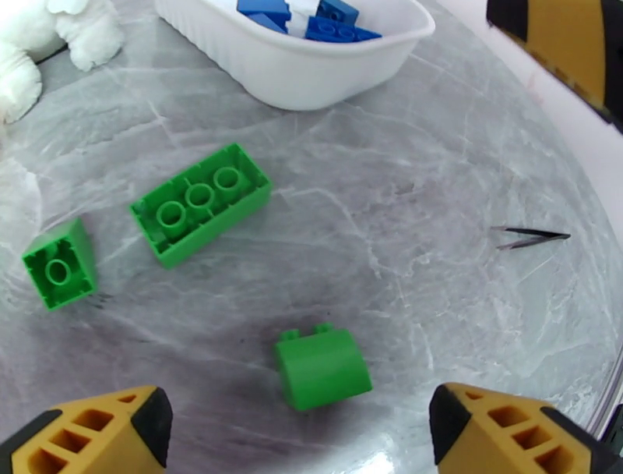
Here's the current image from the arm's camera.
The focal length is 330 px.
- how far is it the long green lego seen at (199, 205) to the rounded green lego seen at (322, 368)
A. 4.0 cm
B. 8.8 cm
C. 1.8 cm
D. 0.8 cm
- B
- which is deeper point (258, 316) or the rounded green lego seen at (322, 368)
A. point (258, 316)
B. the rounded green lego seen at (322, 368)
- A
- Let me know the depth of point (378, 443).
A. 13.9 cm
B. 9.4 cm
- A
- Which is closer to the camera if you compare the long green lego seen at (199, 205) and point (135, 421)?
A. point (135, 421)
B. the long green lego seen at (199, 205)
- A
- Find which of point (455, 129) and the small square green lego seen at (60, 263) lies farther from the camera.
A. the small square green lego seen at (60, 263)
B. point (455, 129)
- B
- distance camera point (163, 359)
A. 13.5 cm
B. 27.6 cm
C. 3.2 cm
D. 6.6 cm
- A
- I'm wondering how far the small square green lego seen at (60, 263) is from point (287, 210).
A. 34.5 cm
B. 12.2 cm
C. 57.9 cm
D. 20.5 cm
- B
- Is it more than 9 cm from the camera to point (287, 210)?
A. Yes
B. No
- A
